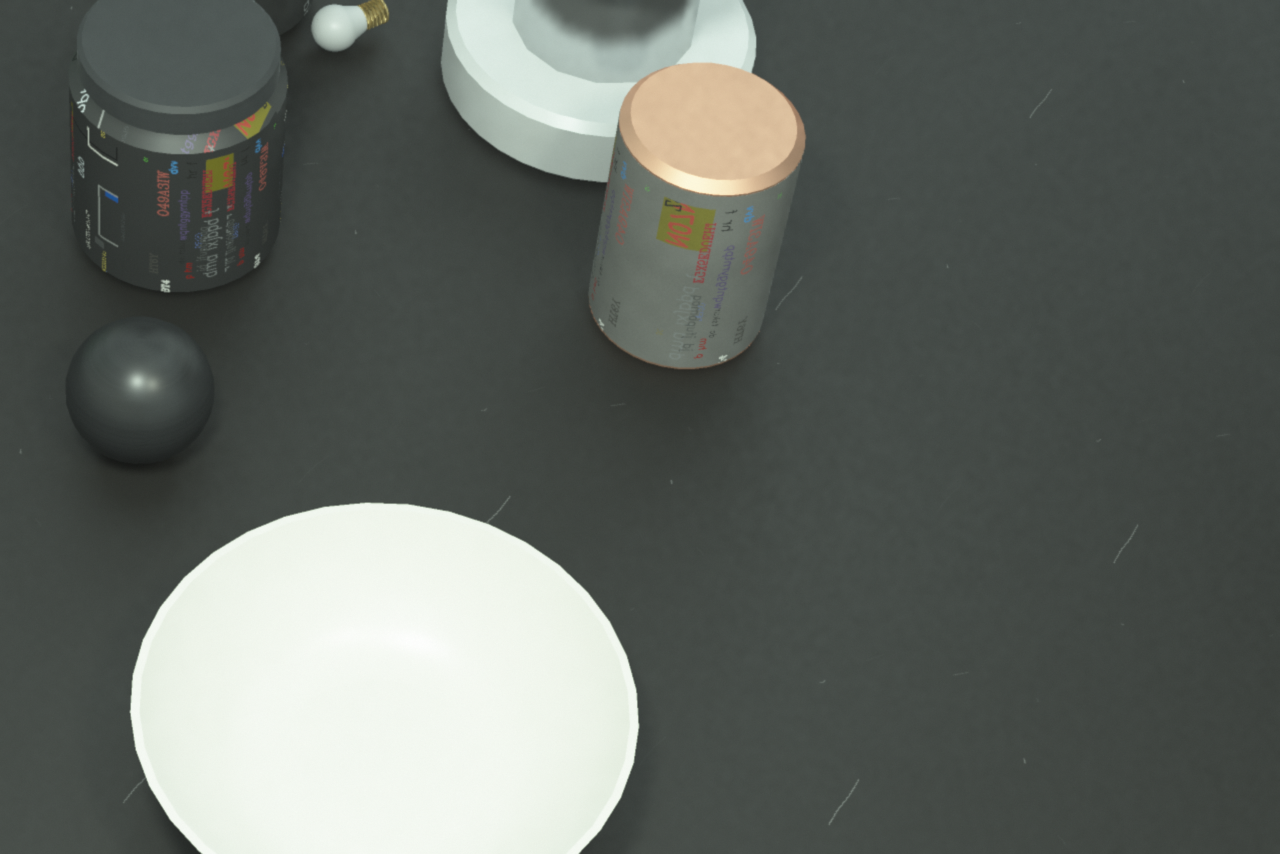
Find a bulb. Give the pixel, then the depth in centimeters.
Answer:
(346, 23), 129.5 centimeters

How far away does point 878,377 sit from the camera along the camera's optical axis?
1.226 metres

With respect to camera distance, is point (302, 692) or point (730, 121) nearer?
point (302, 692)

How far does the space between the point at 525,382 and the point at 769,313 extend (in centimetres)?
11.4

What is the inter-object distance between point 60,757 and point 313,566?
11.5cm

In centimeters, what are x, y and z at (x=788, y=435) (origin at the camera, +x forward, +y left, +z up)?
(119.8, -6.0, -0.3)

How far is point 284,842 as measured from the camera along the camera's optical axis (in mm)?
1038

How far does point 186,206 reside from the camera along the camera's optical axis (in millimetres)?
1160

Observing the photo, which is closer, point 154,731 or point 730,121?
point 154,731

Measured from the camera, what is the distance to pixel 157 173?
1.145 metres

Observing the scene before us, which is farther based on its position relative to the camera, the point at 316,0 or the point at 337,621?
the point at 316,0

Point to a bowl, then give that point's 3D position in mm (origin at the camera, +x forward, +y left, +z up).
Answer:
(383, 692), at (1086, 95, -98)

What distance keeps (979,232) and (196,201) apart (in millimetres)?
349

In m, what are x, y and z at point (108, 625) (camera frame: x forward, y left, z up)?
(1.094, 0.198, -0.074)

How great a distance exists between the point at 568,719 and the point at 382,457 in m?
0.153

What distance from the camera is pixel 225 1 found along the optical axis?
1167 mm

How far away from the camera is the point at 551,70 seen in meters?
1.268

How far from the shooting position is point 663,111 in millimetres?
1152

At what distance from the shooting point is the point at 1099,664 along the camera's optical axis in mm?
1143
